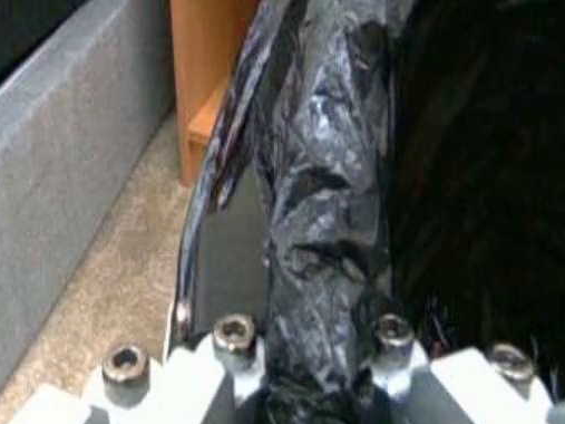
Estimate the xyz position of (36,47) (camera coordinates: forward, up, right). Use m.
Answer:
(0.543, 0.128, -0.255)

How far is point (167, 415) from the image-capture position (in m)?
0.080

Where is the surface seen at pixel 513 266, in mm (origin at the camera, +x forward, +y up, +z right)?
(239, -17, 97)

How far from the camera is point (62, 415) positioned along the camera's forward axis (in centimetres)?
7.9

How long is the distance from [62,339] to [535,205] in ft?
1.564

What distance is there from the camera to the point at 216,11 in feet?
2.274

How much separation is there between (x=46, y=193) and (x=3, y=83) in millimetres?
90

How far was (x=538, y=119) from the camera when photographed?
0.723 feet

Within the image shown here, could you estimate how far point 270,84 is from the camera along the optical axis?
0.423 feet

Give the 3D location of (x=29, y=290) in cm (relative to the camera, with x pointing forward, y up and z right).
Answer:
(52.6, -5.9, -25.3)

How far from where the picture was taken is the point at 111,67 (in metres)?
0.623

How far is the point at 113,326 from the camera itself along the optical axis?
1.893 ft

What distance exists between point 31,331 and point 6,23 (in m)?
0.231

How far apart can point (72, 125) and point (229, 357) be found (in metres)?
0.521

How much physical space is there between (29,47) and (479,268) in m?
0.473

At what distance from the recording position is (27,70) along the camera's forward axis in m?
0.521

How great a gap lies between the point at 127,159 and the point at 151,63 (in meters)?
0.104

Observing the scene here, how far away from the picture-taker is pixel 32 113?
1.633ft
